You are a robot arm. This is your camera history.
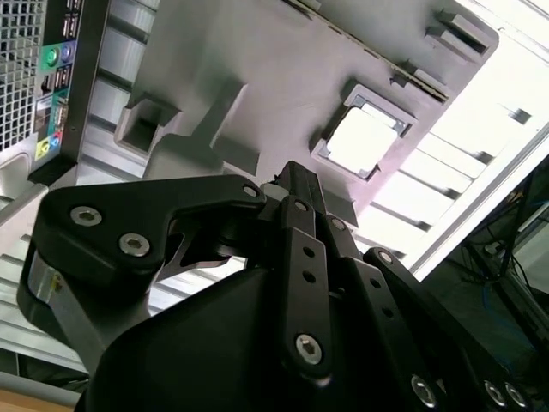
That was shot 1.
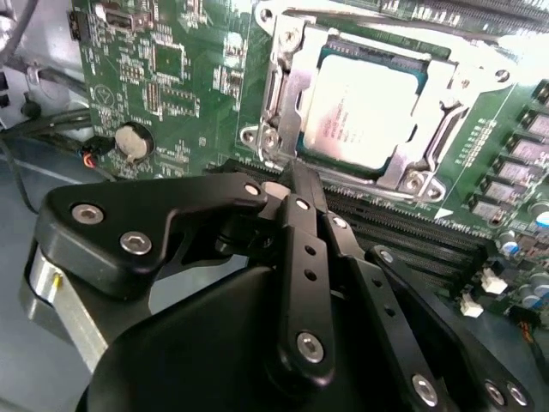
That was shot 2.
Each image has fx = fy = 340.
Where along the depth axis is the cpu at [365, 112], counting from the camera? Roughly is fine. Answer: ~0.14 m.
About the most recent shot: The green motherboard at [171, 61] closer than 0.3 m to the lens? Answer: Yes.
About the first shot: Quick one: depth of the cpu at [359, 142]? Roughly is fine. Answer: ~0.26 m.
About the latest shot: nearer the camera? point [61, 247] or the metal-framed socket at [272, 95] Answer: Point [61, 247].
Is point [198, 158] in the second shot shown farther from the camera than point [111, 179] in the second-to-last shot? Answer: No.
